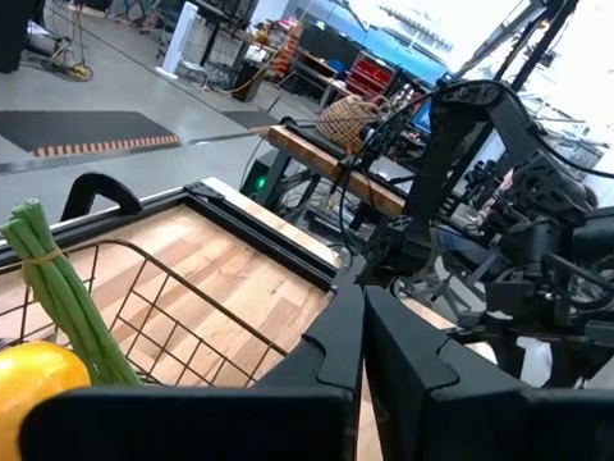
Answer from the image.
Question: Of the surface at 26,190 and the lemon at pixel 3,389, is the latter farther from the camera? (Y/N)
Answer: N.

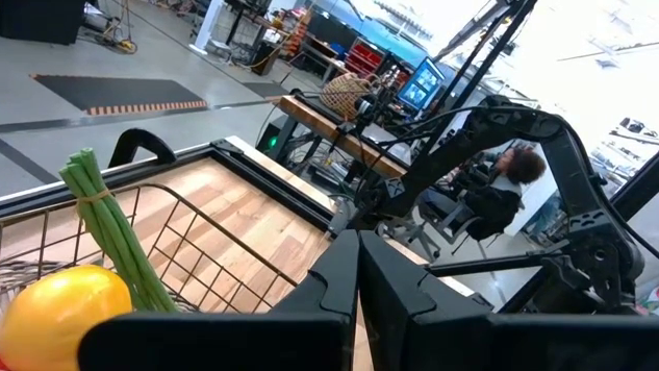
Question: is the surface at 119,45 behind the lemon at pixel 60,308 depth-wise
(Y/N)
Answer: Y.

